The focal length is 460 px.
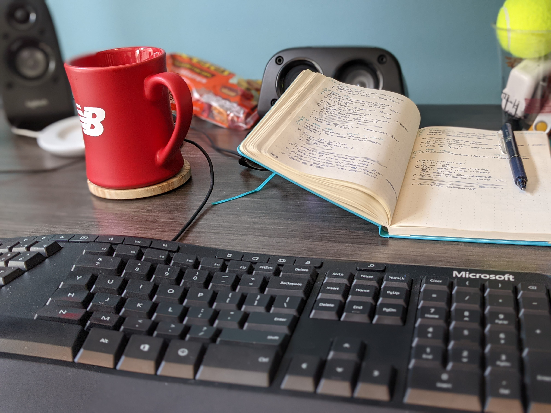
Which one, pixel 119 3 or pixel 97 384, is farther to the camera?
pixel 119 3

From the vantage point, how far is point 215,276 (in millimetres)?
379

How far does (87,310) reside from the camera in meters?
0.36

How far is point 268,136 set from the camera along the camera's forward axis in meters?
0.51

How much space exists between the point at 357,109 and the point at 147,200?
29 cm

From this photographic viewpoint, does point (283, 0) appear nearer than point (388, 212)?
No

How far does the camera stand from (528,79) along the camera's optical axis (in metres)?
0.62

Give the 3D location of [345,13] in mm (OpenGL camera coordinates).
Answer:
(132, 363, -872)

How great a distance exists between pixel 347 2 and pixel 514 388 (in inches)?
30.2

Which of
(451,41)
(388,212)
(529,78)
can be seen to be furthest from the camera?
(451,41)

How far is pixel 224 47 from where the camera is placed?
0.97 meters

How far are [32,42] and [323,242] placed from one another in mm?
721

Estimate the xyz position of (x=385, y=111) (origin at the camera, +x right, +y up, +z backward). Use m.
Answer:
(0.14, 0.12, -0.58)

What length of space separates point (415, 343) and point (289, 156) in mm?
251

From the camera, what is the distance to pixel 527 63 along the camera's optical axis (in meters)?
0.62

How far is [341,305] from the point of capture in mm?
345

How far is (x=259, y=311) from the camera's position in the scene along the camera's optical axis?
343 millimetres

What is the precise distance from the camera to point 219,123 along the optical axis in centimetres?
79

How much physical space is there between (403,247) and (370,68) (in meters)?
0.37

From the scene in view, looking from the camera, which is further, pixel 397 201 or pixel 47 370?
pixel 397 201

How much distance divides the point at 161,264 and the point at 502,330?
27 centimetres

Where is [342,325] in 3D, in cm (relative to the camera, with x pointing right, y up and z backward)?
(5, -8, -33)

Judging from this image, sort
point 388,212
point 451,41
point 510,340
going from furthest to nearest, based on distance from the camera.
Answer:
point 451,41, point 388,212, point 510,340
